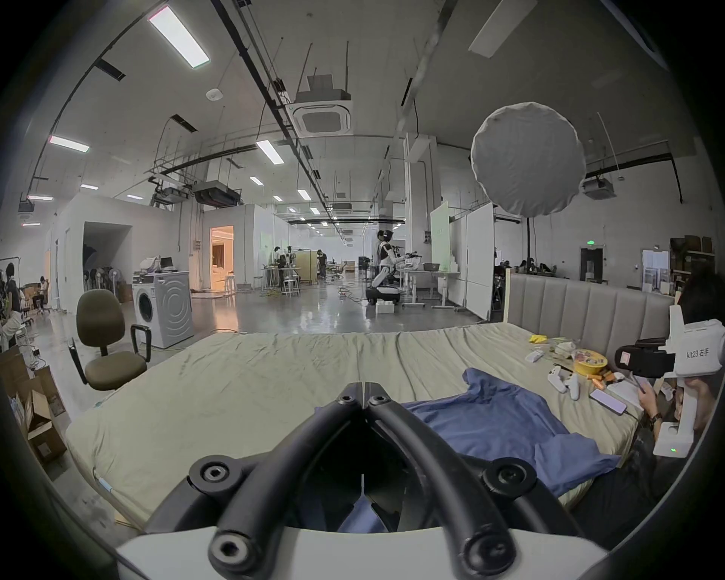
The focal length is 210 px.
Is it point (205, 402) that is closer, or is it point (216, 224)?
point (205, 402)

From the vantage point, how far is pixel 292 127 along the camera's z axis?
11.433 feet

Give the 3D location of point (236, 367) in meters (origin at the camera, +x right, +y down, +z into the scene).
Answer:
(-0.507, 0.309, 0.732)

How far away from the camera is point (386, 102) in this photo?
4.067m

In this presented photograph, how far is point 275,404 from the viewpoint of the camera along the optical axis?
541mm

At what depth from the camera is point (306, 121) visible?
2701mm

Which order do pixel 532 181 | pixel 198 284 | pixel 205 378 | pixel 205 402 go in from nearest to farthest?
pixel 205 402, pixel 205 378, pixel 532 181, pixel 198 284

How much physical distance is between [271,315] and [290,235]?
443.6 cm

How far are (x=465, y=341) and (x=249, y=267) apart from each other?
22.642 ft

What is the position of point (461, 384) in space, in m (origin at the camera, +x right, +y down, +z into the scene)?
(0.339, 0.322, 0.642)

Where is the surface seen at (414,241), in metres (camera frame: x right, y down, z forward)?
(1.455, -1.416, 5.888)

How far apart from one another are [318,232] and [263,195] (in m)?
2.610

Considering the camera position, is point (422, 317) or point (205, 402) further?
point (422, 317)

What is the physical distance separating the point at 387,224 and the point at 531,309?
6.746 m

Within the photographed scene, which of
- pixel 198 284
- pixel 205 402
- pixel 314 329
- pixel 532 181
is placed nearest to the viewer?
pixel 205 402

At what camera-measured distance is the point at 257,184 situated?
6695mm

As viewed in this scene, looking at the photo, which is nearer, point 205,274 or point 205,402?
point 205,402

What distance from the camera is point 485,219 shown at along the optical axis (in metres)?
2.723

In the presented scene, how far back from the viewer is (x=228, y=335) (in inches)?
43.46

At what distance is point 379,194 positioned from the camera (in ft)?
24.253

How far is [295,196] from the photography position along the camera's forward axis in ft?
23.761

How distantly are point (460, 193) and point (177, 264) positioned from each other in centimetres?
974.7

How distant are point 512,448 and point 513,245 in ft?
31.241
